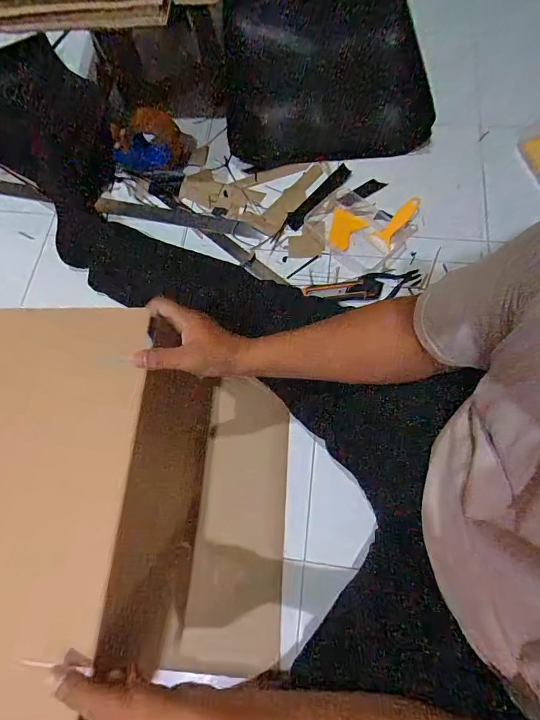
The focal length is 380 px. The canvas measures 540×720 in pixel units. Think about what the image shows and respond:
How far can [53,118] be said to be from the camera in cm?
84.5

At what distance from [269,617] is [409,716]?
0.904ft

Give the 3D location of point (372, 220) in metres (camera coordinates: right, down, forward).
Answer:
(0.200, -0.273, 0.750)

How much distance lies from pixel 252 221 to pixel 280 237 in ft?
0.227

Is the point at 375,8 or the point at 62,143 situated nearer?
the point at 375,8

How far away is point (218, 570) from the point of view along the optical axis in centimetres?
57.8

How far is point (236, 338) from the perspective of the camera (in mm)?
464

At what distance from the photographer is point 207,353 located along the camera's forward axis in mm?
438

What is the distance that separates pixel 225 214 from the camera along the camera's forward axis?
78.4 cm

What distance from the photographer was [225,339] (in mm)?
452

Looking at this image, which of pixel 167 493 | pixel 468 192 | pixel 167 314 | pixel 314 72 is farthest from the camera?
pixel 468 192

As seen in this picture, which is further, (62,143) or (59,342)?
(62,143)

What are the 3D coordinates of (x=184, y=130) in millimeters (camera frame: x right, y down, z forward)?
(-194, -525, 877)

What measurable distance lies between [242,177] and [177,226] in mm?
174

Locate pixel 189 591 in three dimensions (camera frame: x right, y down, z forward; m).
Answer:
(-0.118, 0.340, 0.563)

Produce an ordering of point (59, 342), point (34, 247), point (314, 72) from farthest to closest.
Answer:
point (34, 247)
point (314, 72)
point (59, 342)

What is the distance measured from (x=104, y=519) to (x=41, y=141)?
82.4 centimetres

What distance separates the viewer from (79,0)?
52.4cm

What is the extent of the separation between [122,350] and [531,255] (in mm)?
502

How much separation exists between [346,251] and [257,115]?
15.27 inches

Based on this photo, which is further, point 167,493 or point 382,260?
point 382,260

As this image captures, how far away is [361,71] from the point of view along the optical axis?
0.684 metres

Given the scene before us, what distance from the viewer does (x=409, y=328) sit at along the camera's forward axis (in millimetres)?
454
